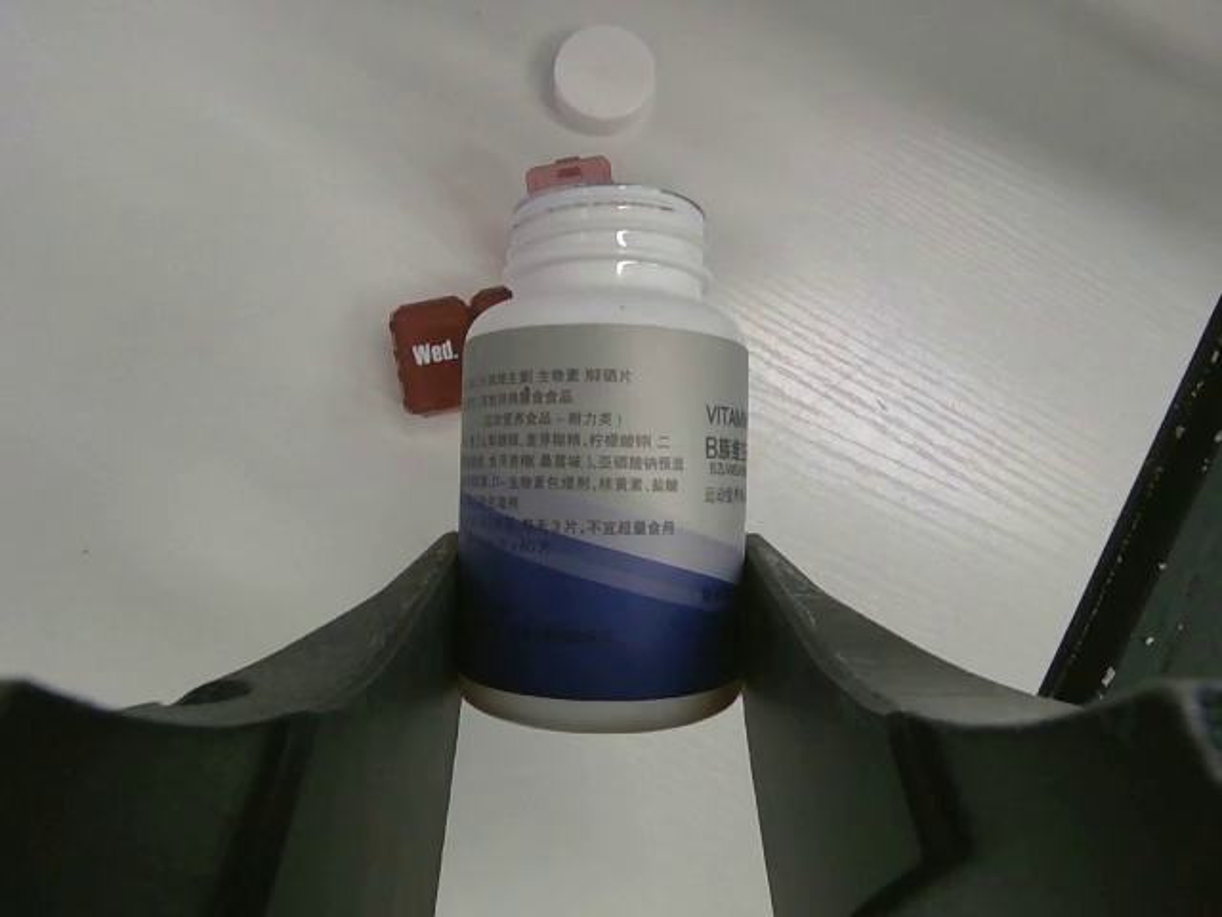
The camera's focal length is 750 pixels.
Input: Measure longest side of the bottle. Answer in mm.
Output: Estimated 85 mm.
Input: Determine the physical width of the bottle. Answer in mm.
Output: Close to 47 mm.
